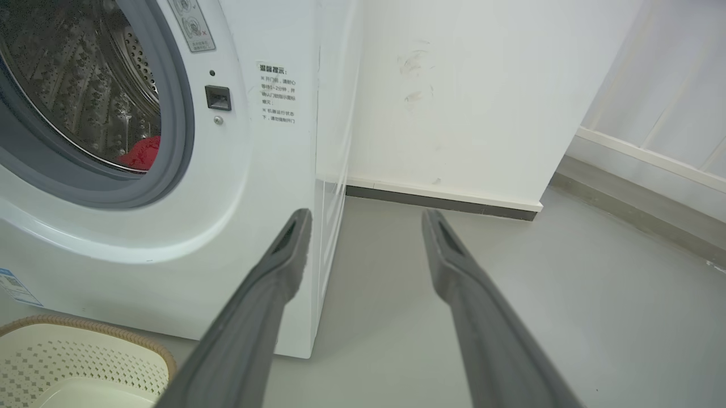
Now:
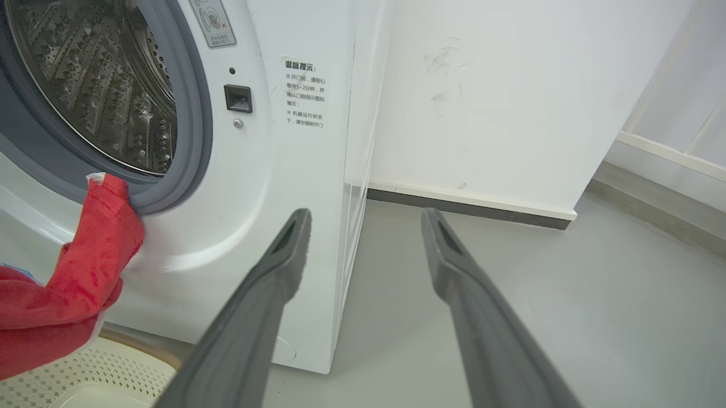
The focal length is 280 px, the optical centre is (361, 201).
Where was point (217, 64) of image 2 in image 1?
[198, 67]
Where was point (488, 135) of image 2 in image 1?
[458, 132]
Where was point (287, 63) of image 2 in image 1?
[261, 67]
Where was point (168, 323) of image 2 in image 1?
[152, 315]
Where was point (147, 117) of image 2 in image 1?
[126, 116]
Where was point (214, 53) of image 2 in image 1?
[196, 57]
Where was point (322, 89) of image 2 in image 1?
[293, 90]
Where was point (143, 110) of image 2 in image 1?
[121, 110]
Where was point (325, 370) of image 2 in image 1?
[306, 355]
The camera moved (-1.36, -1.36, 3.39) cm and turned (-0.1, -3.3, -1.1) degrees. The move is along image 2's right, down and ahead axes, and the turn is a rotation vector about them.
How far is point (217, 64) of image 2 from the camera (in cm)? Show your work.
In image 1: (198, 67)
Lens distortion: small
With the camera's turn undone = (198, 67) rotated by (0.1, 3.3, 1.1) degrees = (221, 68)
Parallax in x = 221 − 217 = 4 px, too small to triangulate
Depth by eye ≈ 22.8 cm
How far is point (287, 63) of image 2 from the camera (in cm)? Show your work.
In image 1: (261, 67)
Lens distortion: small
With the camera's turn undone = (261, 67) rotated by (0.1, 3.3, 1.1) degrees = (281, 67)
Parallax in x = 281 − 287 = -6 px, too small to triangulate
Depth by eye ≈ 20.1 cm
